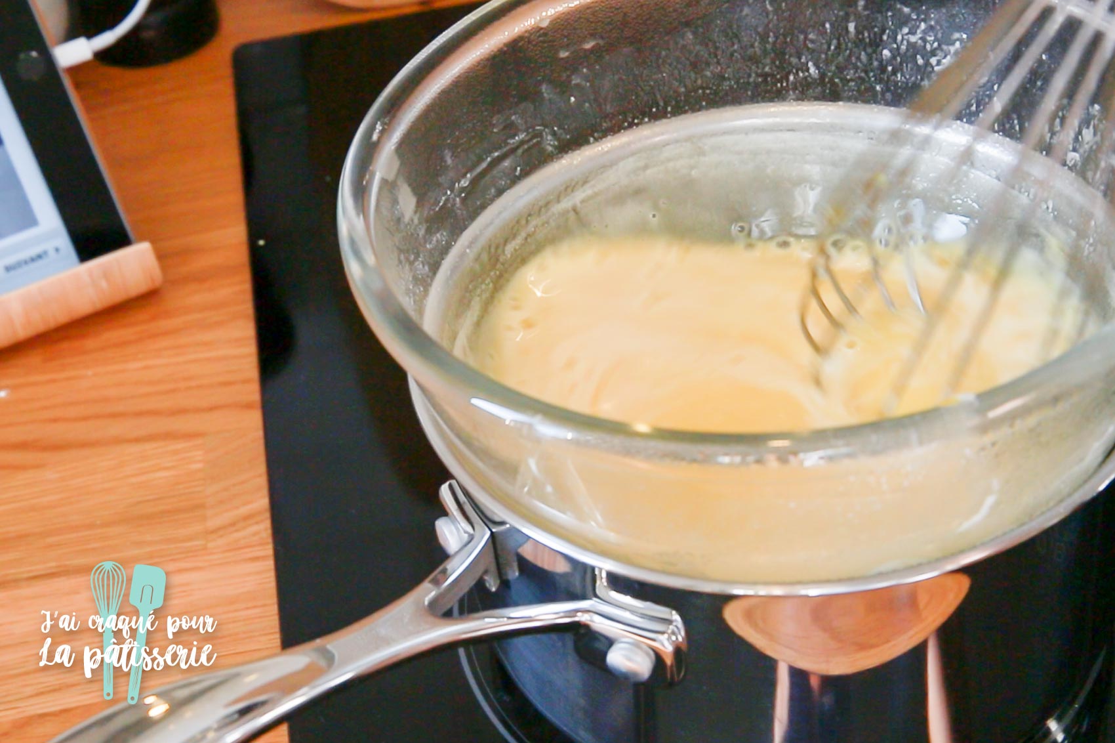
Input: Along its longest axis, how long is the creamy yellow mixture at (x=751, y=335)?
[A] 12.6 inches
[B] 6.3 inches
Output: [B]
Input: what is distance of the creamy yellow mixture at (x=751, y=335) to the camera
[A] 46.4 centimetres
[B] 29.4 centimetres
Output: [A]
